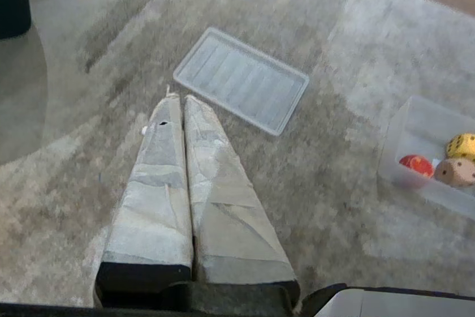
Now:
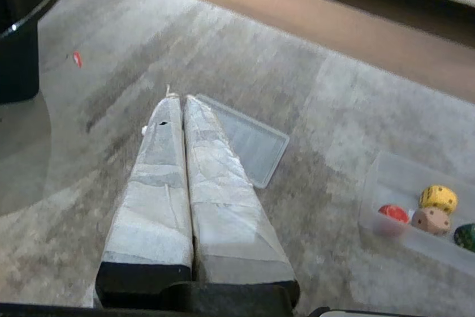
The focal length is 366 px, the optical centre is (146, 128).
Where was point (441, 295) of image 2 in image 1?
[455, 248]
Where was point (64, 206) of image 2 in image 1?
[64, 155]
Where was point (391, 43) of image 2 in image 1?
out of view
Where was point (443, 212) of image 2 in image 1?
[472, 163]
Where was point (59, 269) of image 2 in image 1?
[61, 221]
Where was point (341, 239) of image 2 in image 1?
[357, 191]
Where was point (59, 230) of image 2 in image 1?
[59, 181]
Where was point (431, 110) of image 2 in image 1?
[472, 44]
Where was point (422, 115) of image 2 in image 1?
[461, 51]
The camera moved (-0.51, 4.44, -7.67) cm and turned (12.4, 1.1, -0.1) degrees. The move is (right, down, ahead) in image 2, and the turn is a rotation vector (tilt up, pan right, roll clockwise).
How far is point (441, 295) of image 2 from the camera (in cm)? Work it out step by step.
In image 1: (455, 248)
Lens distortion: small
Corrected for the turn = (455, 248) rotated by (-12.4, -1.1, 0.1) degrees = (473, 342)
Shift in y = 342 - 295 = 47 px
Pixels from centre = 342 - 128 = 214 px
Depth = (focal length × move down - pixels from centre × move ahead) / shift = (366 × 4.44 - 214 × (-7.67)) / 47 = (1625.04 - (-1641.38)) / 47 = 3266.42 / 47 = 69.5 cm
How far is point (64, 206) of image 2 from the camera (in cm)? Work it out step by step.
In image 1: (64, 155)
Lens distortion: small
Corrected for the turn = (64, 155) rotated by (-12.4, -1.1, 0.1) degrees = (53, 237)
Shift in y = 237 - 206 = 31 px
Pixels from centre = 237 - 128 = 109 px
Depth = (focal length × move down - pixels from centre × move ahead) / shift = (366 × 4.44 - 109 × (-7.67)) / 31 = (1625.04 - (-836.03)) / 31 = 2461.07 / 31 = 79.4 cm
